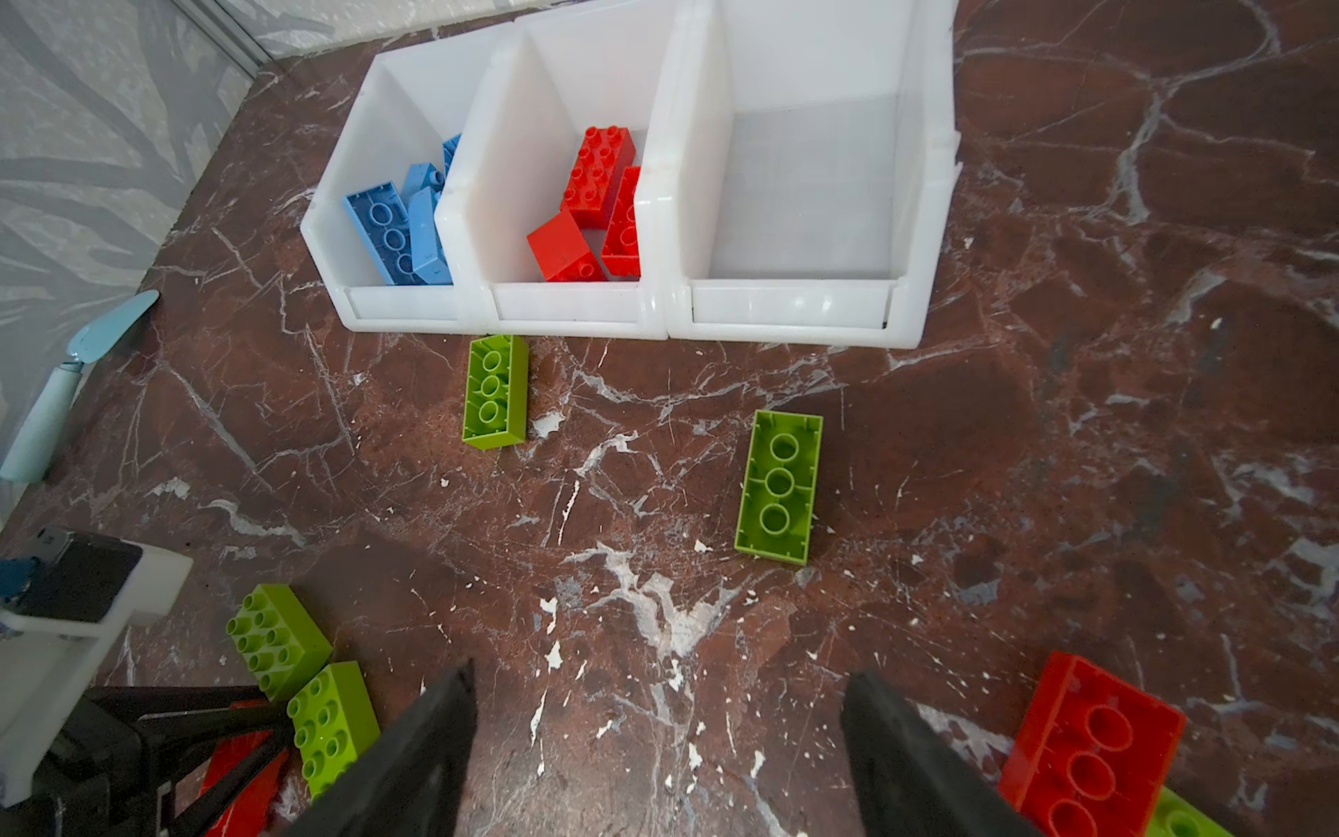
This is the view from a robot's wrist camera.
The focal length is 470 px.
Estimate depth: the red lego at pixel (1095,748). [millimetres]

163

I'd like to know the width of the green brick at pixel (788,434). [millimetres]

32

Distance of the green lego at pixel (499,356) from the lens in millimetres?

294

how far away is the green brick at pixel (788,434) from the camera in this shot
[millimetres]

224

